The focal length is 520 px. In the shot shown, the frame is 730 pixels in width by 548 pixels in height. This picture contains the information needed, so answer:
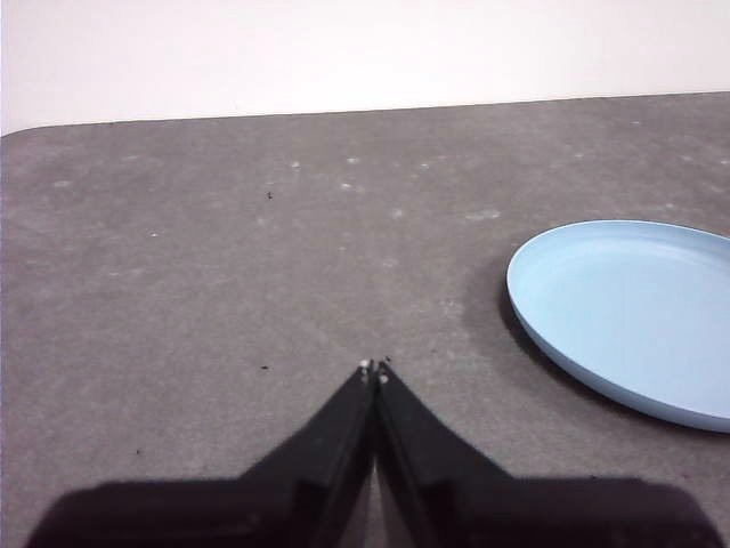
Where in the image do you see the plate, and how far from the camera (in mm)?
[627, 314], 340 mm

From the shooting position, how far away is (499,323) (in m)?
0.340

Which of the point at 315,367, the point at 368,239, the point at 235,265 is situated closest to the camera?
the point at 315,367

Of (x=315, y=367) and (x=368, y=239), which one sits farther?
(x=368, y=239)

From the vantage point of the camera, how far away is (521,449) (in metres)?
0.257

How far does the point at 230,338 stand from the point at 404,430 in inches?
10.00

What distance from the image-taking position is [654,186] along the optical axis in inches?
21.03

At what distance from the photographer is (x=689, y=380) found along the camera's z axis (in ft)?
0.951

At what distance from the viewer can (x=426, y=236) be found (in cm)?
44.1

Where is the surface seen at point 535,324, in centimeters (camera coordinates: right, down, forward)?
(10.2, 3.2, 32.8)

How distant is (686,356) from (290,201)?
351 mm

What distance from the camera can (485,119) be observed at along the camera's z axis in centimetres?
73.0

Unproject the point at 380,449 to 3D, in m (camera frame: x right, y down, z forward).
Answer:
(0.001, 0.036, 0.108)

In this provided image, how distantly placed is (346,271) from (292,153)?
27.5 cm

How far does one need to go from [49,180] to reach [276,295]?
34.3 centimetres

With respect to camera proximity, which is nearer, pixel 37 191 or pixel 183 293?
pixel 183 293

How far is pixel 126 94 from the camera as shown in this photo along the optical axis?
0.701m

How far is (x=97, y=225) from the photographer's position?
457 millimetres
